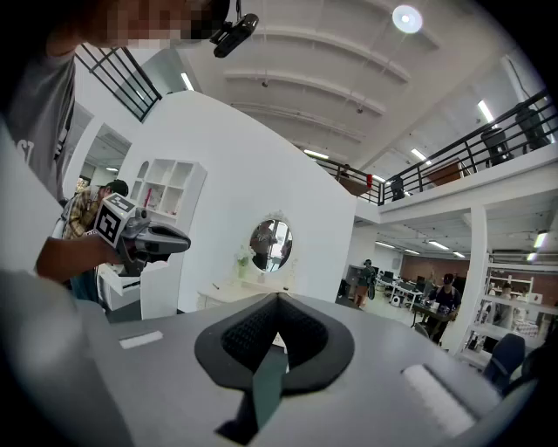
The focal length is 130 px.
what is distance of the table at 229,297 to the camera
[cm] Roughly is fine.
99
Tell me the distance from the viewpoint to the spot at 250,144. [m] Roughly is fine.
1.51
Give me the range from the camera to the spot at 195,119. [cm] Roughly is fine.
151
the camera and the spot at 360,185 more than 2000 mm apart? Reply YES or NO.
YES
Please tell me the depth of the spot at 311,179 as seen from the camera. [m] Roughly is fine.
1.51
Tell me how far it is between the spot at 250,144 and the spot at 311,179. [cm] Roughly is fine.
90
